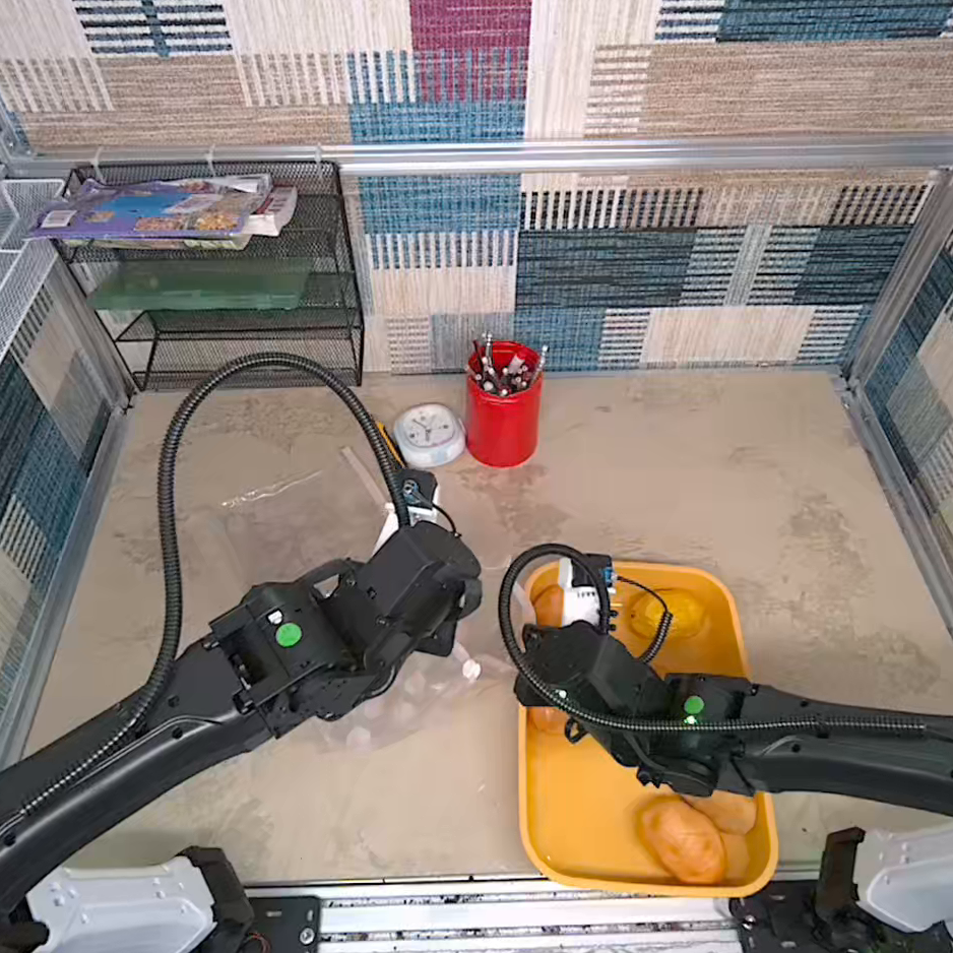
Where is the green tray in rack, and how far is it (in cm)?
(162, 282), 100.1 cm
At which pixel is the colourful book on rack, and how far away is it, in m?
(195, 210), 0.833 m
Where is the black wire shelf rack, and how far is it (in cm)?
(215, 275), 105.8 cm
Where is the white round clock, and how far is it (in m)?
(425, 436), 1.116 m
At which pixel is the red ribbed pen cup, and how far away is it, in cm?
(502, 419), 110.5 cm
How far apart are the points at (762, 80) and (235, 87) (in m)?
0.619
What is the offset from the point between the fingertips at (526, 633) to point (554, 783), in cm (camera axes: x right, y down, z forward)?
3.2, 16.9, 2.3
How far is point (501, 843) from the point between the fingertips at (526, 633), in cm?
21.8
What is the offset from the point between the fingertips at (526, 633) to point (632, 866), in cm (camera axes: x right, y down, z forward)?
10.8, 23.7, -1.6
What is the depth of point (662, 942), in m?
0.755
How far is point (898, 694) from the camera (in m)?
0.901
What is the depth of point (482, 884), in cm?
81.4
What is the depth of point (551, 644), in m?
0.626
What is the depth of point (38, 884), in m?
0.418
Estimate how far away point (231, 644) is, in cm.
46.6
